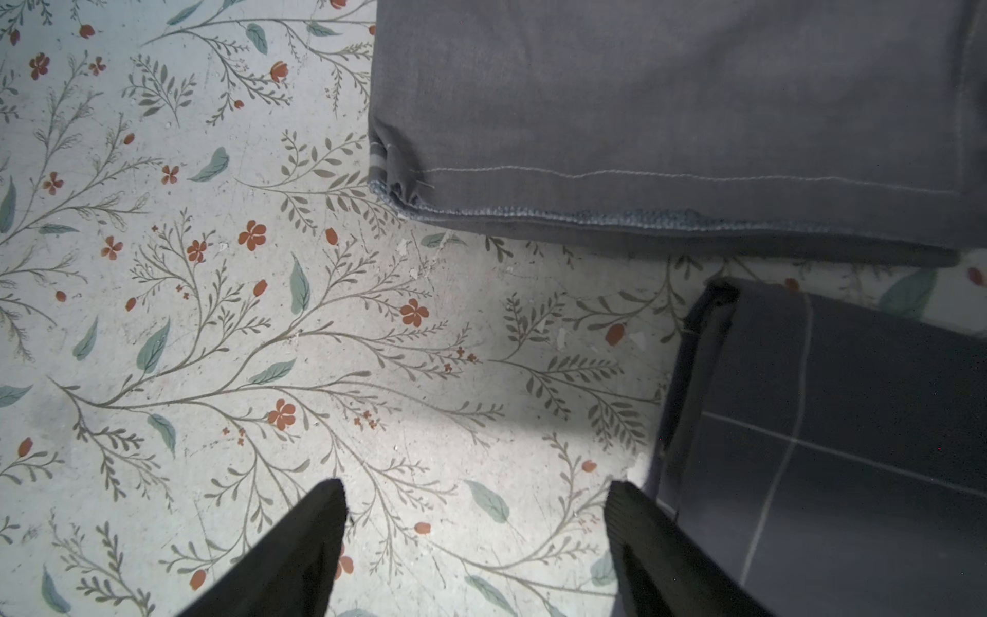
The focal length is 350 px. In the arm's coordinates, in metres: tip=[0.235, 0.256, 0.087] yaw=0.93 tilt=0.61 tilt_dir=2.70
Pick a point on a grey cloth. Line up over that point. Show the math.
Grey cloth: at (668, 107)
Spot straight below the gripper: (504, 434)
Error right in the image ~ 0.076 m
Error up in the image ~ 0.142 m
Image right, in the arm's axes = (cos(yaw), sin(yaw)) = (cos(0.93), sin(0.93)) = (0.598, 0.802)
Image up, in the arm's axes = (-sin(yaw), cos(yaw)) = (-0.802, 0.598)
Move = error right * image right + error up * image up = 0.076 * (0.598, 0.802) + 0.142 * (-0.802, 0.598) = (-0.068, 0.146) m
New position = tip + move = (0.235, 0.256) + (-0.068, 0.146) = (0.167, 0.402) m
Length of the move = sqrt((-0.068)**2 + 0.146**2) = 0.161 m
Lined up before moving (within 0.02 m)? 0.161 >= 0.02, so no
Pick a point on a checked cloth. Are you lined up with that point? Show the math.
Checked cloth: at (828, 454)
Spot straight below the gripper: (504, 434)
Error right in the image ~ 0.128 m
Error up in the image ~ 0.003 m
Image right, in the arm's axes = (cos(yaw), sin(yaw)) = (cos(0.93), sin(0.93)) = (0.598, 0.802)
Image up, in the arm's axes = (-sin(yaw), cos(yaw)) = (-0.802, 0.598)
Move = error right * image right + error up * image up = 0.128 * (0.598, 0.802) + 0.003 * (-0.802, 0.598) = (0.074, 0.104) m
New position = tip + move = (0.235, 0.256) + (0.074, 0.104) = (0.309, 0.360) m
Length of the move = sqrt(0.074**2 + 0.104**2) = 0.128 m
Lined up (within 0.02 m)? 0.128 >= 0.02, so no
